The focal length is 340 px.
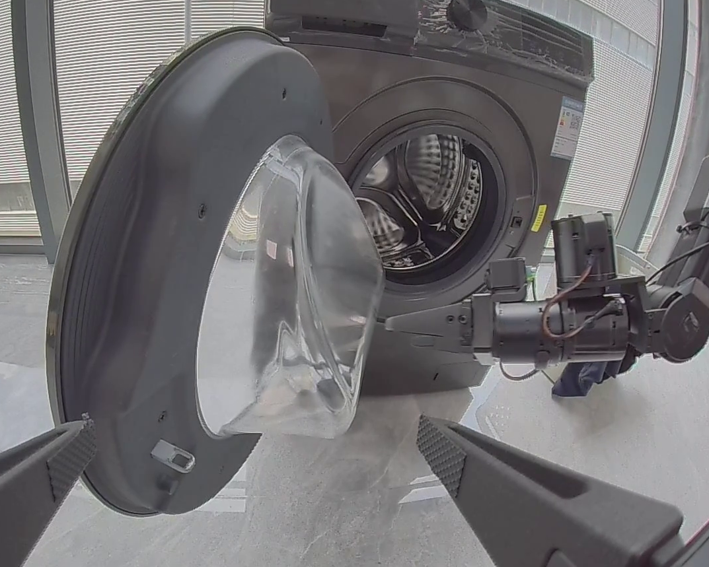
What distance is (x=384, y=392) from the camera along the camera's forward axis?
2.722 ft

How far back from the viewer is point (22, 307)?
0.765m

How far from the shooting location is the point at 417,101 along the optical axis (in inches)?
19.43

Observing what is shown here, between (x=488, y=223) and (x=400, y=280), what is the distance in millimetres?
201

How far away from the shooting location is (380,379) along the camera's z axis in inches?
31.44

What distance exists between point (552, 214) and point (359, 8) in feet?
1.713

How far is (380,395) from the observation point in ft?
2.734

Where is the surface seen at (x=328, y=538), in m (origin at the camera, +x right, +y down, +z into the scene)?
(-0.019, 0.445, 0.535)

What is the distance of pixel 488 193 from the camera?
63.4cm

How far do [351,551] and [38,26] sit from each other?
165.1 centimetres

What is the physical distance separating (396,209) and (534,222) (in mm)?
338

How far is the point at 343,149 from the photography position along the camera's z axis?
507 millimetres

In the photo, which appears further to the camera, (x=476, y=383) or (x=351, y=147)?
(x=476, y=383)

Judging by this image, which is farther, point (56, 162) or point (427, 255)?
point (56, 162)

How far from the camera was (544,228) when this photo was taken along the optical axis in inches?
26.86

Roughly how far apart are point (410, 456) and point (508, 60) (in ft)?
2.467

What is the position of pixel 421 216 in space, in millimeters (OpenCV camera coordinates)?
(170, -163, 874)

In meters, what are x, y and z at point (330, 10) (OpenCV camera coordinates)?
(-0.010, -0.361, 0.382)

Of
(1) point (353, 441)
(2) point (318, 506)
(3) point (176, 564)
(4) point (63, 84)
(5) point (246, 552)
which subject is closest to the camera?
(3) point (176, 564)

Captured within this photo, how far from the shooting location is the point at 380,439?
74.1 cm

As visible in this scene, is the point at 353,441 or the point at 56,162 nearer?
the point at 353,441

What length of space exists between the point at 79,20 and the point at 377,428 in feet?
5.088

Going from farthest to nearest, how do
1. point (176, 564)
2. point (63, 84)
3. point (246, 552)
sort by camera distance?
point (63, 84), point (246, 552), point (176, 564)
